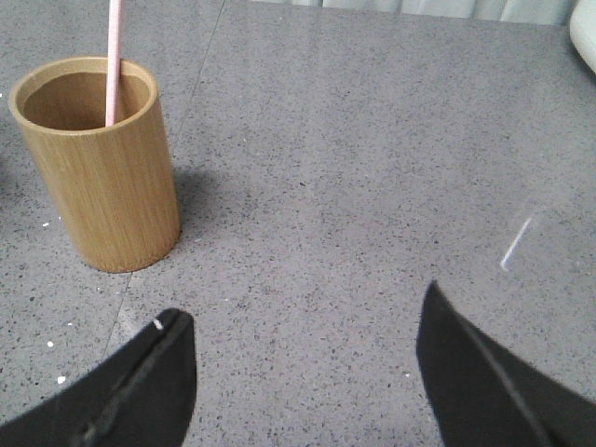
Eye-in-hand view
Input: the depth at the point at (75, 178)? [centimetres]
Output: 26.8
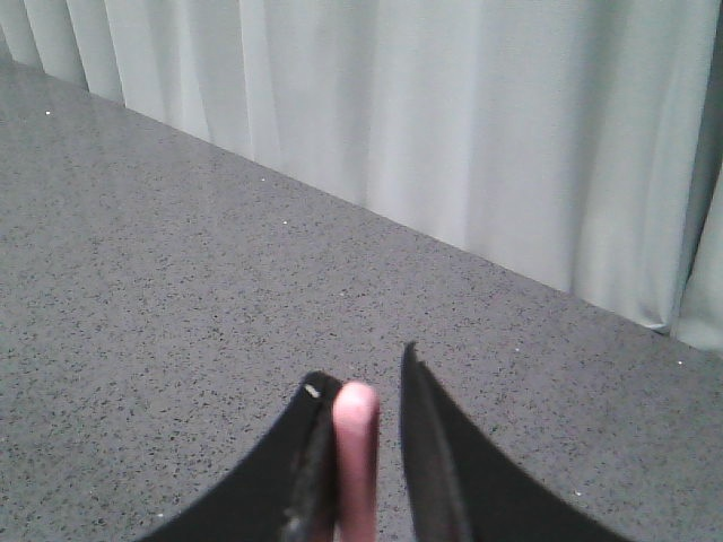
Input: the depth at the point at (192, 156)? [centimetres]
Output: 75.6
